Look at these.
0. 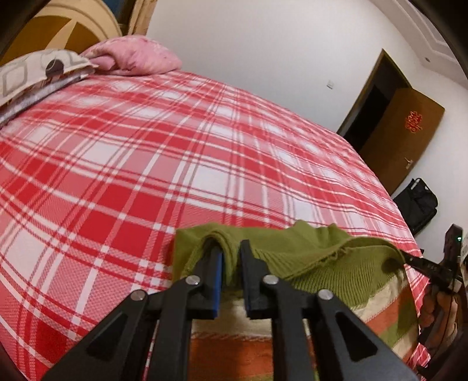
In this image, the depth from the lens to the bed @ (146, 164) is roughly 8 inches.
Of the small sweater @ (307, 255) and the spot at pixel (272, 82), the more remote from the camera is the spot at pixel (272, 82).
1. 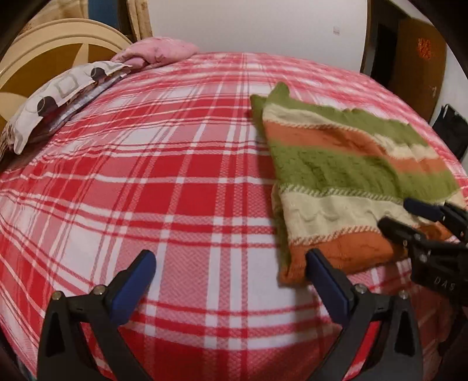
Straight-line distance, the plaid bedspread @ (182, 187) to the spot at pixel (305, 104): 10 inches.
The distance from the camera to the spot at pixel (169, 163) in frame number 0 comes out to 9 inches.
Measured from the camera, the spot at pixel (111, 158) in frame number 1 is 7 inches away.
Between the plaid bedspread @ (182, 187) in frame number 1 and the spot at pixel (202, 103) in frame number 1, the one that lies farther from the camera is the spot at pixel (202, 103) in frame number 1.
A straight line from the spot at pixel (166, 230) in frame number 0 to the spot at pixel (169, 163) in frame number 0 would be 4 inches long.
